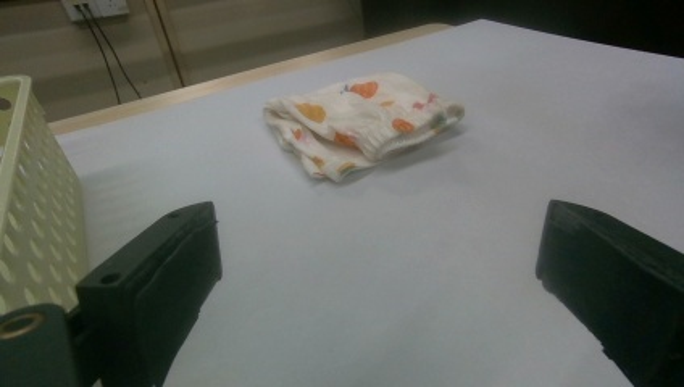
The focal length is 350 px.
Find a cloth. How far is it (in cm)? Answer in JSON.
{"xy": [347, 124], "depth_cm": 27.7}
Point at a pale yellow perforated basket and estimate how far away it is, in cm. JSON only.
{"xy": [44, 262], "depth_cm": 14.8}
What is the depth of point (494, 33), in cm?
53.9
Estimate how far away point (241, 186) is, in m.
0.265
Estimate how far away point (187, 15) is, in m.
1.277
